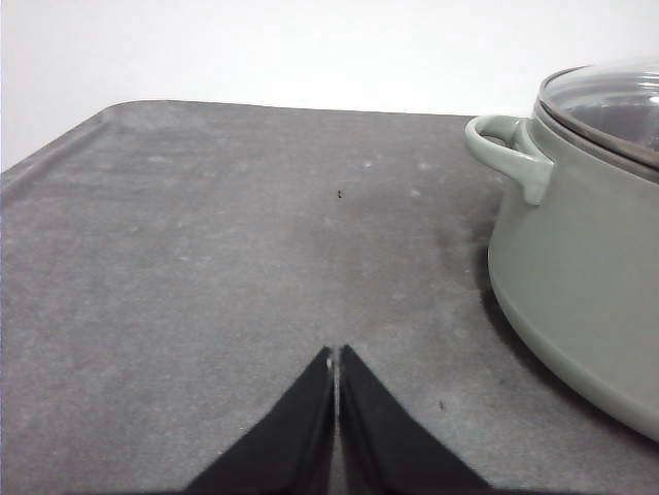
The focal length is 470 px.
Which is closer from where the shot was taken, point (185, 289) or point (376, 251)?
point (185, 289)

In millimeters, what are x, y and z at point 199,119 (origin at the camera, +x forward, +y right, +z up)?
(666, -204, 181)

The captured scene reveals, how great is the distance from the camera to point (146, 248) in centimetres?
38.2

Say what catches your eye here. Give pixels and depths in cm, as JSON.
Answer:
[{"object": "steamer", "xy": [577, 279], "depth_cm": 22.7}]

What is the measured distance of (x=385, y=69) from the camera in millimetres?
697

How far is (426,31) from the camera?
66.7cm

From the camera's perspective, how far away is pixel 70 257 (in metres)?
0.365

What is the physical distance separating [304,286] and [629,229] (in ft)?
0.701

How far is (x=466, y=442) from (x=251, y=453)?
0.192m

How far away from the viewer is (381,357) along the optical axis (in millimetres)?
289

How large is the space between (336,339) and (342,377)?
192 mm

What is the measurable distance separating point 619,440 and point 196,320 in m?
0.255

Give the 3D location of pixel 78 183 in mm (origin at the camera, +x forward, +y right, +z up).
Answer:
(473, -266, 64)

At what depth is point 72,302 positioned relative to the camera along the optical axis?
0.320 m

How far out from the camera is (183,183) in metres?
0.487

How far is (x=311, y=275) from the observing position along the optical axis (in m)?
0.359

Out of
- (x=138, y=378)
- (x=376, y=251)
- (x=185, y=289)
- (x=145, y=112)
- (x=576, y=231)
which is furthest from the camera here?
(x=145, y=112)

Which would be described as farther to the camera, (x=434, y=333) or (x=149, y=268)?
(x=149, y=268)
